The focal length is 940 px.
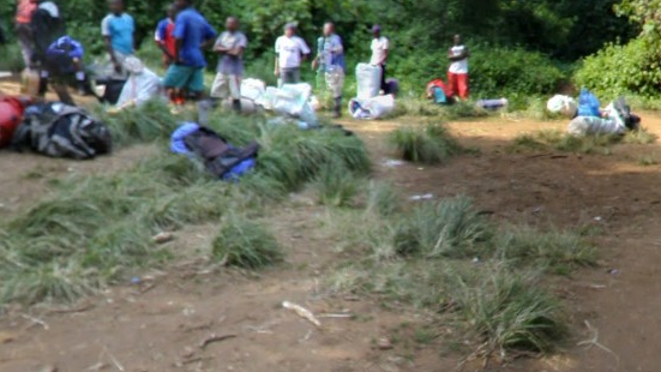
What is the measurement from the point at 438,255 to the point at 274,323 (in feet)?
4.83

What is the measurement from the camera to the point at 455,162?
405 inches

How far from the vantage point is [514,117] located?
1430cm

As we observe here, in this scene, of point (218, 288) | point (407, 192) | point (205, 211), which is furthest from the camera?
point (407, 192)

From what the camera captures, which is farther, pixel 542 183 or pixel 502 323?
pixel 542 183

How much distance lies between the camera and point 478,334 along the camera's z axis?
5023 millimetres

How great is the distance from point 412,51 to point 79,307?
14.0 metres

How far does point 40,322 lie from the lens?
5.33 metres

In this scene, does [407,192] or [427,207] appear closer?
[427,207]

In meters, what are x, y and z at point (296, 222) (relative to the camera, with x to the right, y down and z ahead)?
(-0.25, 0.28, 7.24)

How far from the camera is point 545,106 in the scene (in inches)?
572

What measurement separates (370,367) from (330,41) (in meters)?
9.90

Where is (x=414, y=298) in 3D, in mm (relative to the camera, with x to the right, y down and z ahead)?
(497, 662, 5524)

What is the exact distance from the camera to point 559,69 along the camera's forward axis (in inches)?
734

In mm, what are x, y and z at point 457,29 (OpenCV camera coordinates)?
(2659, -3279, 19378)

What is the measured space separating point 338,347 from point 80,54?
26.5 feet

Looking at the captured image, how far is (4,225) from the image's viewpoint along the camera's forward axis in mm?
6515

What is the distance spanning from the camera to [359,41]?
18.8 metres

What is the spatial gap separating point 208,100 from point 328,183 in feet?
13.2

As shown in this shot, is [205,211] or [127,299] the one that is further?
[205,211]

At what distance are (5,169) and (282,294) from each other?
367 centimetres

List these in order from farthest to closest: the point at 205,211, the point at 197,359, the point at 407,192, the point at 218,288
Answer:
the point at 407,192 → the point at 205,211 → the point at 218,288 → the point at 197,359

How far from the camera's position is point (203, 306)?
18.2 feet
